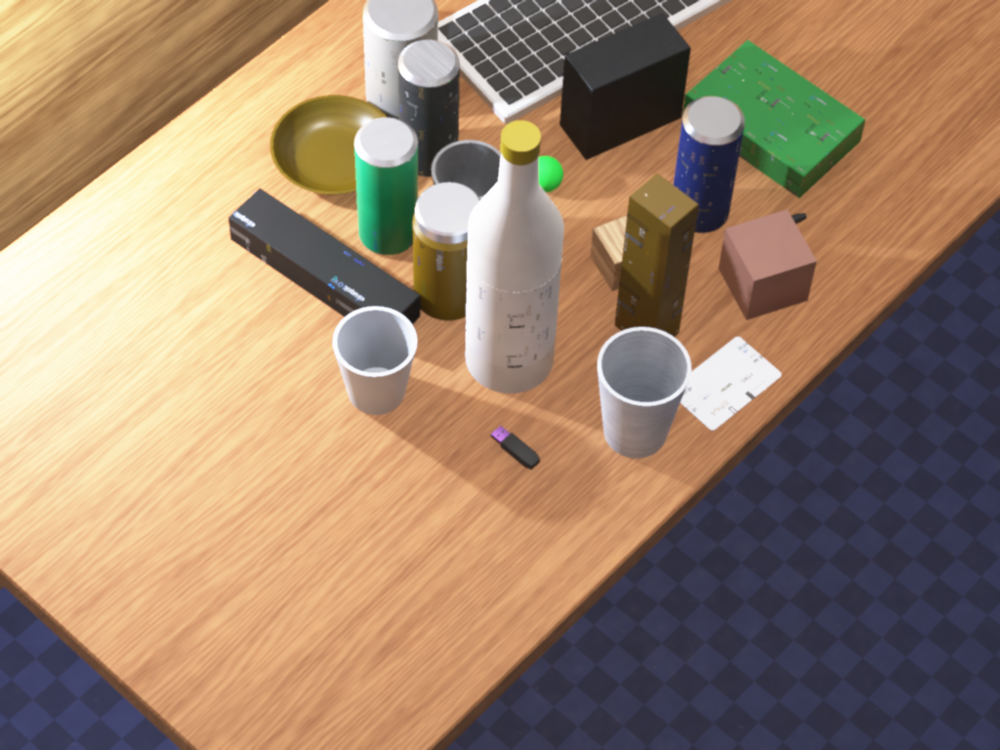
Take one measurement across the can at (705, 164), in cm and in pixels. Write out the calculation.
True size ≈ 5.1 cm
Edges: (677, 160), (736, 169)
Size in the image = √((736 - 677)² + (169 - 160)²) = 60 px
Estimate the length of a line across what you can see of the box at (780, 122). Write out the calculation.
True size ≈ 14.3 cm
Edges: (710, 73), (837, 162)
Size in the image = √((837 - 710)² + (162 - 73)²) = 155 px
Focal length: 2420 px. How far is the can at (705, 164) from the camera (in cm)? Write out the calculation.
Distance = focal length · true size / size in the image = 2420 · 5.1 / 60 = 205.7 cm
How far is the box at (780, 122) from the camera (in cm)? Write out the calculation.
Distance = focal length · true size / size in the image = 2420 · 14.3 / 155 = 223.3 cm
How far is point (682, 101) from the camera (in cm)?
219.8
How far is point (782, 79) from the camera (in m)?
2.206
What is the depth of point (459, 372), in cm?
206.3
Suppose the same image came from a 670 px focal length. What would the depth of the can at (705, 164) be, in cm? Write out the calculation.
Distance = focal length · true size / size in the image = 670 · 5.1 / 60 = 56.9 cm
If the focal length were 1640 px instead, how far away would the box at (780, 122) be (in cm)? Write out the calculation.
Distance = focal length · true size / size in the image = 1640 · 14.3 / 155 = 151.3 cm
